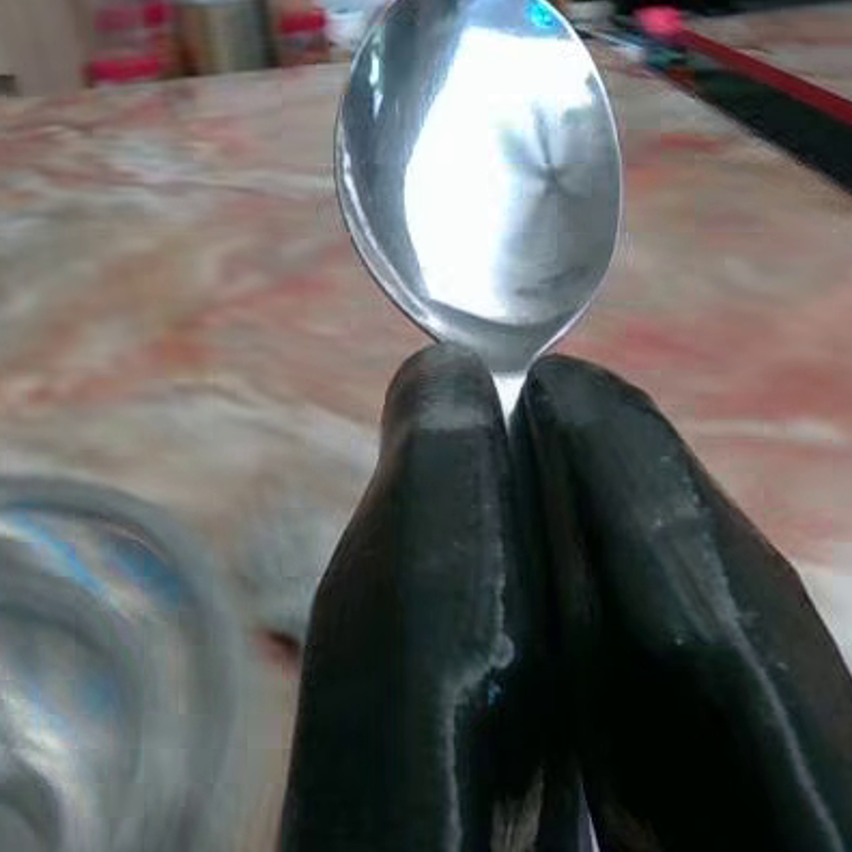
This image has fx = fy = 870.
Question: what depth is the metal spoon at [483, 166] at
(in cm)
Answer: Approximately 11.7 centimetres

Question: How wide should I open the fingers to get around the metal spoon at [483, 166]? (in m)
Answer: Approximately 0.046 metres

